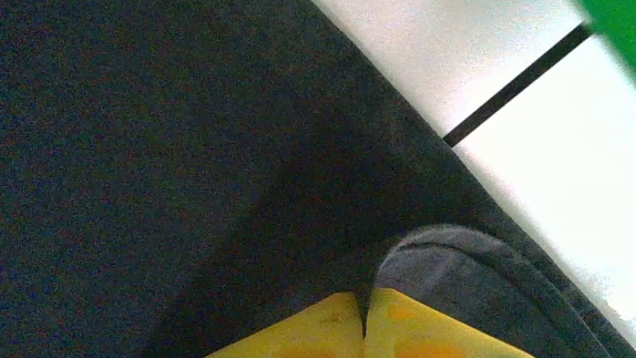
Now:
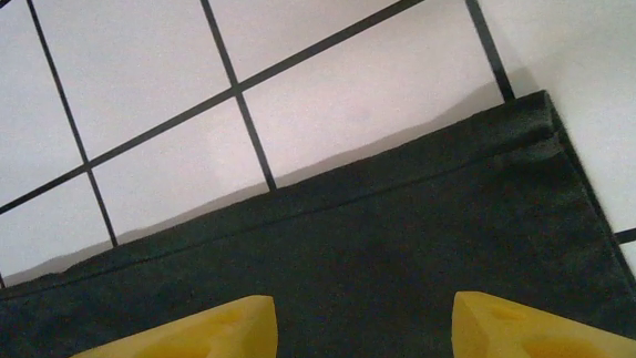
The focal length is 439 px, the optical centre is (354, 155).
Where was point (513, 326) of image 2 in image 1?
on the gripper
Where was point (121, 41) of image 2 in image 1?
out of view
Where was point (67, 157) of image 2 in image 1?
out of view
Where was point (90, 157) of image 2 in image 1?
out of view
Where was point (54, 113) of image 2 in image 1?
out of view
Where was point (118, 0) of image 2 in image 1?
out of view
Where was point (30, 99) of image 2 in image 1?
out of view
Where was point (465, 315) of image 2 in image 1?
on the gripper
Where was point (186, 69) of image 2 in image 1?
out of view
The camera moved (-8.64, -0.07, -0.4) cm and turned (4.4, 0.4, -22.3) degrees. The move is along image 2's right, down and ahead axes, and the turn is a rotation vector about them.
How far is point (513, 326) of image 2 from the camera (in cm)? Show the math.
Match in image 1: it moves with the camera, so can't triangulate
Estimated depth ≈ 7.3 cm
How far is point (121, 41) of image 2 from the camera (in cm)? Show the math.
Match in image 1: out of view, so can't triangulate
Estimated depth ≈ 20.6 cm
